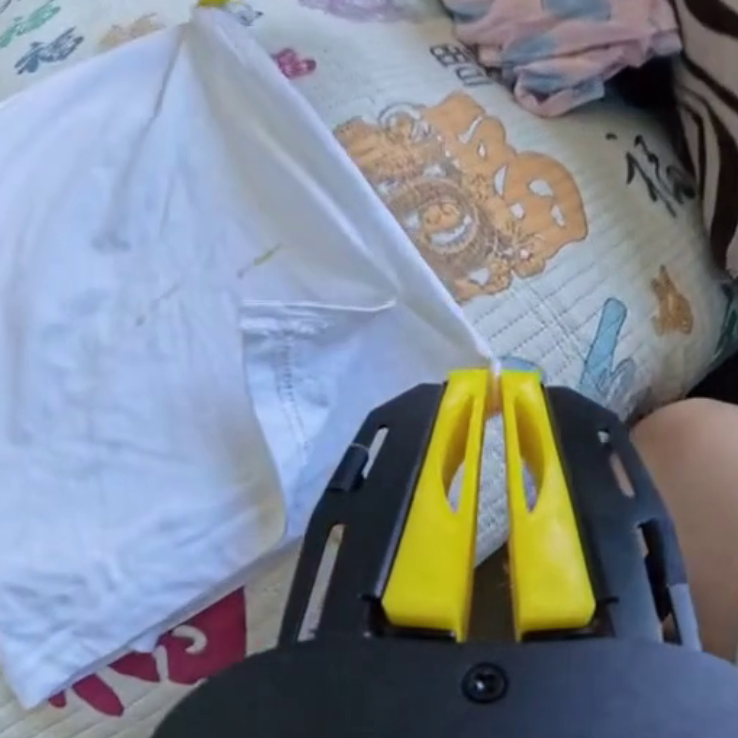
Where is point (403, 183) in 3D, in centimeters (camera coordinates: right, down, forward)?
(2.4, -16.6, 34.8)

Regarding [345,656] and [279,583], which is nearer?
[345,656]

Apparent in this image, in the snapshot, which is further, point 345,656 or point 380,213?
point 380,213

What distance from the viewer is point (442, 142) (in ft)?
1.141

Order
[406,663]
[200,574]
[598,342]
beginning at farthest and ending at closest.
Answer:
[598,342] → [200,574] → [406,663]

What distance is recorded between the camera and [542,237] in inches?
13.17

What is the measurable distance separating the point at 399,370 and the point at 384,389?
0.059ft

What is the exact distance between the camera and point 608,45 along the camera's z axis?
1.009 ft

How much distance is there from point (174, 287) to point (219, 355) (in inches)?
2.65

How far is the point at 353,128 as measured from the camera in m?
0.360

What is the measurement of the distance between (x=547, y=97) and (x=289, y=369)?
1.286ft

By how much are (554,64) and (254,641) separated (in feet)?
1.967

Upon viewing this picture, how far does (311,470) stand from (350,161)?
25.7cm

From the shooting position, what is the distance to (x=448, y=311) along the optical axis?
0.307 meters

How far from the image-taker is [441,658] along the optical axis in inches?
1.93

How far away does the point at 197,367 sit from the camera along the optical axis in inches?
11.19

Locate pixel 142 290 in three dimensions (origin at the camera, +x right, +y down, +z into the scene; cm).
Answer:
(-17.7, -5.7, 29.6)

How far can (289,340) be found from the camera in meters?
0.295

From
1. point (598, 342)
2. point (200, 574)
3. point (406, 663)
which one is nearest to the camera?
point (406, 663)

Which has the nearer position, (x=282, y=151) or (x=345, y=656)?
(x=345, y=656)

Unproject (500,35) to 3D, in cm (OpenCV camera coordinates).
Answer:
(12.3, -39.0, 36.3)

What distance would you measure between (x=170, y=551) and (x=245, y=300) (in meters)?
0.180

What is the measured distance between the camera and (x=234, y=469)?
272 millimetres
